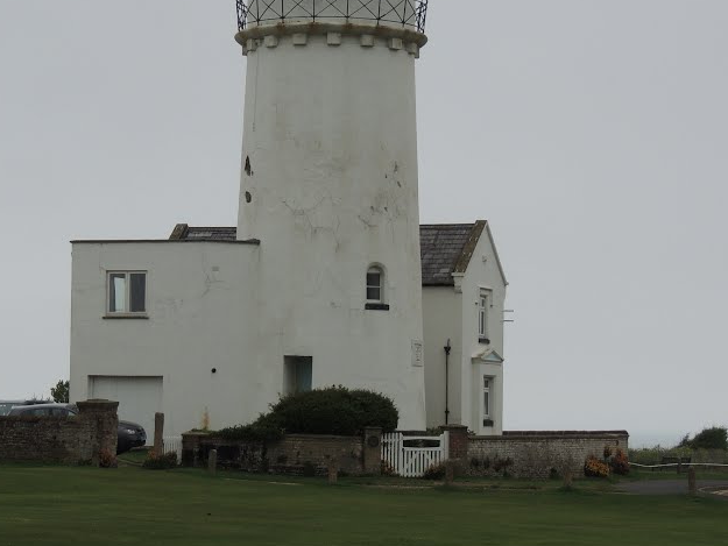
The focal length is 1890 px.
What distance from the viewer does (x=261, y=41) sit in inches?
2126

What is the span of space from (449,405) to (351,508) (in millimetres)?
22784

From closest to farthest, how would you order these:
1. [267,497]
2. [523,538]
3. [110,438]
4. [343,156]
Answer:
[523,538] → [267,497] → [110,438] → [343,156]

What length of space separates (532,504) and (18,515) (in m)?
13.1

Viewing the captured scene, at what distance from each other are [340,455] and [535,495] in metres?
5.81

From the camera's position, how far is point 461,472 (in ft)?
159

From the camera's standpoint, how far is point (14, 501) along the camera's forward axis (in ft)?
108

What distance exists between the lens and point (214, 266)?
53.3m

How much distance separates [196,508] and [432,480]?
557 inches

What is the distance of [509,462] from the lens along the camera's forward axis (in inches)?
1964

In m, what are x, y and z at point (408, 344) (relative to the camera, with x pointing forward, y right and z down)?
(53.98, 1.26, 2.03)

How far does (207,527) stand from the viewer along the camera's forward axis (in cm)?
2974

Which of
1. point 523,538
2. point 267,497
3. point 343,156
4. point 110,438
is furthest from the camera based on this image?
point 343,156

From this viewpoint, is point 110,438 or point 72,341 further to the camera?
point 72,341

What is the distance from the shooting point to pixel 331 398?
4762cm

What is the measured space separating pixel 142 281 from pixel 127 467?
31.4 feet

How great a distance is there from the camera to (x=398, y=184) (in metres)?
53.7

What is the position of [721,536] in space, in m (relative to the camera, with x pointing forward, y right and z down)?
(33.04, 6.20, 4.57)

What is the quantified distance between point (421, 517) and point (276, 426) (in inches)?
496

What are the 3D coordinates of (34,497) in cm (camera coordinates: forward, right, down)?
(3399, -595, 406)

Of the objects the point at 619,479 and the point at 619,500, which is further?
the point at 619,479

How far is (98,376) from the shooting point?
53.4 m

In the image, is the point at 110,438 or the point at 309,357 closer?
the point at 110,438
